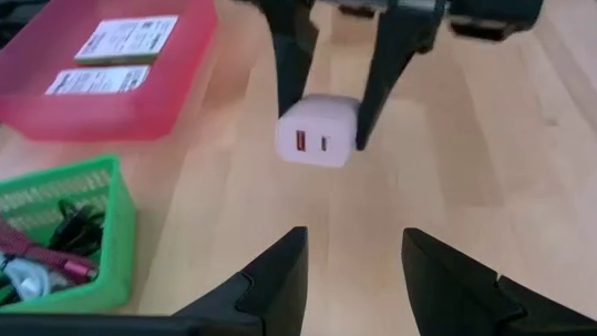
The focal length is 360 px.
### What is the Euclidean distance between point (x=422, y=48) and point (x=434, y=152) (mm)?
129

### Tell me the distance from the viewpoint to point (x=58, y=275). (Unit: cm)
25.9

